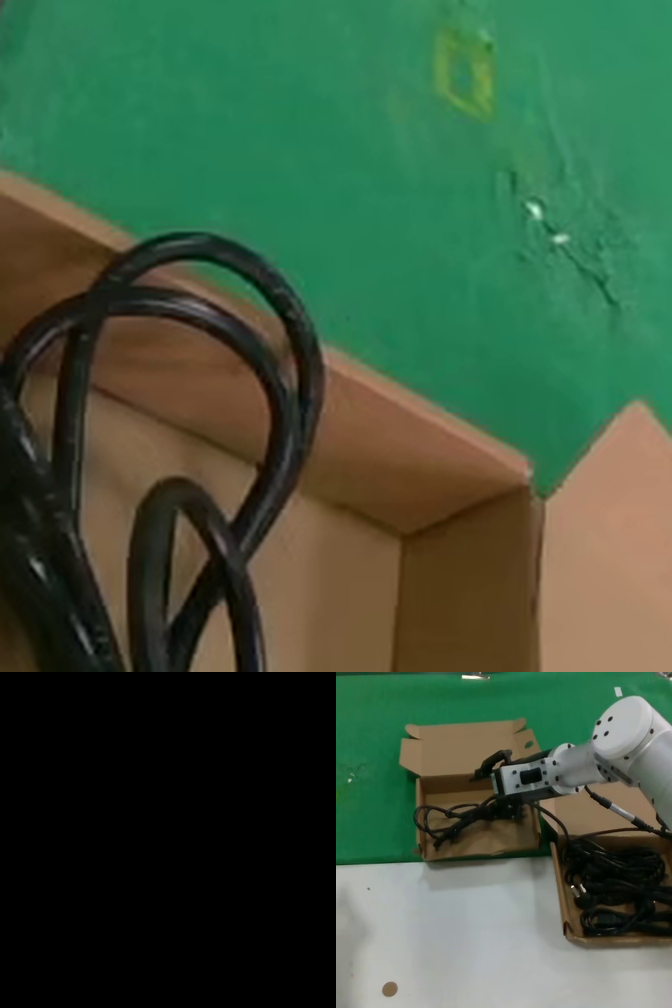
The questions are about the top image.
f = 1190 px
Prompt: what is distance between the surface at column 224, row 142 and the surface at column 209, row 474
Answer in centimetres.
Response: Approx. 11.5cm.

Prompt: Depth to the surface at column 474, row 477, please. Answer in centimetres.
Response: Approx. 33.8cm.

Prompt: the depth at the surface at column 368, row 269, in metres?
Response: Approx. 0.406m.

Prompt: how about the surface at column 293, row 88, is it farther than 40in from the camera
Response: No.

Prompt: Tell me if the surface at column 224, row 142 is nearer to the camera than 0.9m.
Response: Yes.

